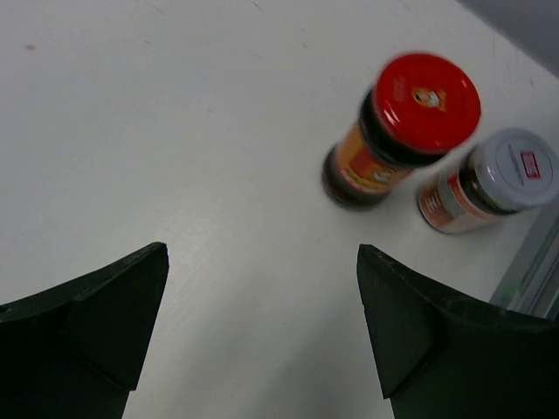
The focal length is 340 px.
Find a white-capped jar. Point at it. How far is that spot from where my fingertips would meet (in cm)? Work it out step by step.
Where the fingertips would meet: at (260, 251), depth ≈ 14.9 cm
White-capped jar: at (507, 176), depth ≈ 24.0 cm
Ahead = object depth - fingertip depth = 24.0 - 14.9 = 9.1 cm
Right of the fingertips ≈ 17.1 cm
Down from the fingertips ≈ -4.2 cm
Straight-line distance = √(ahead² + right² + down²) = √(9.1² + 17.1² + (-4.2)²) = 19.8 cm
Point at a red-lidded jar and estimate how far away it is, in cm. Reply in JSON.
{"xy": [420, 111], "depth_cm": 19.8}
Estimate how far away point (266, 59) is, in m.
0.354
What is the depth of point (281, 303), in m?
0.287
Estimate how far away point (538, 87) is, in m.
0.393
